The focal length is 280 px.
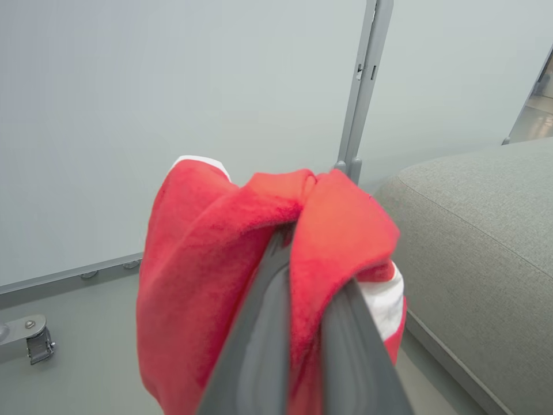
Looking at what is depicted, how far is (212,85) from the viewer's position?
540mm

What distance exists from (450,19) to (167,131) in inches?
31.07

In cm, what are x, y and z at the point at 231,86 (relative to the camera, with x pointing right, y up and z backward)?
(-8.9, 24.1, -55.6)

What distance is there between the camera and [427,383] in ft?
1.753

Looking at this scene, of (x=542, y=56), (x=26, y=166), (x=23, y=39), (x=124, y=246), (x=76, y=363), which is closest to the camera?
(x=23, y=39)

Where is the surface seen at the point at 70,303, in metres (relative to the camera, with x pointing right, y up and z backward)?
(-0.450, -0.210, -0.635)

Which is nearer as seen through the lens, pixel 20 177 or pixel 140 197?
pixel 20 177

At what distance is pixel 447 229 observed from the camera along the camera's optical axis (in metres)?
0.451

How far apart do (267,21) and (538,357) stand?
692mm

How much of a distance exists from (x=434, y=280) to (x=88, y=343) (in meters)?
0.663

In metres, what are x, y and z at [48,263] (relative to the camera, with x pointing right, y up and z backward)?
(-0.460, -0.113, -0.585)

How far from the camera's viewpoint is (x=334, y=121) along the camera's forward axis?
0.718 meters

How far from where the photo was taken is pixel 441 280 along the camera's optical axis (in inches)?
17.89

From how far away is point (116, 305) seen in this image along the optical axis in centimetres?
63.9

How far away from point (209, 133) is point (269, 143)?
146 millimetres

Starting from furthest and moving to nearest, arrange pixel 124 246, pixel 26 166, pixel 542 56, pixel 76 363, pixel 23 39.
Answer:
pixel 542 56 > pixel 124 246 > pixel 76 363 > pixel 26 166 > pixel 23 39

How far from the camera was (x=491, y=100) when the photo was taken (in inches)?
38.63

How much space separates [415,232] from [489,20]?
2.555 ft

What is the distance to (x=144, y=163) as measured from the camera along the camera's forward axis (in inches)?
22.17

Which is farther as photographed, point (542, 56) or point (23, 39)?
point (542, 56)

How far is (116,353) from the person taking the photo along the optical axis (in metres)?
0.555

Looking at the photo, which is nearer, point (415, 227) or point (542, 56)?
point (415, 227)

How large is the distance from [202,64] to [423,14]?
57.9 cm
